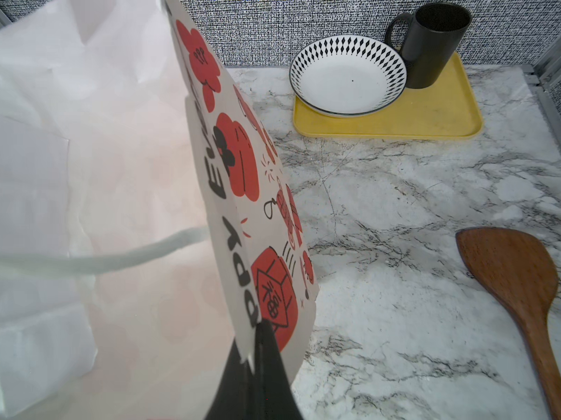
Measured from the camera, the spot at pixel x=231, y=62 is 21.6 in away.
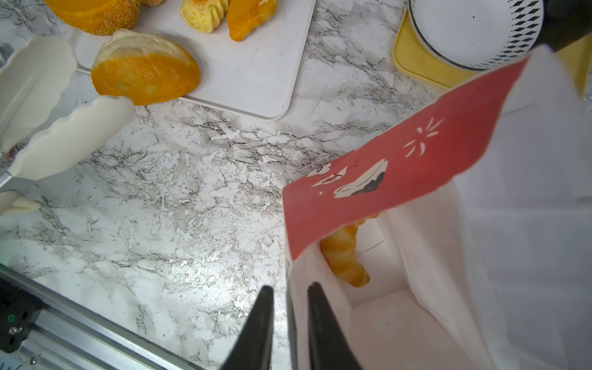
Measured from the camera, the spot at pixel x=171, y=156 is 13.3 in away.
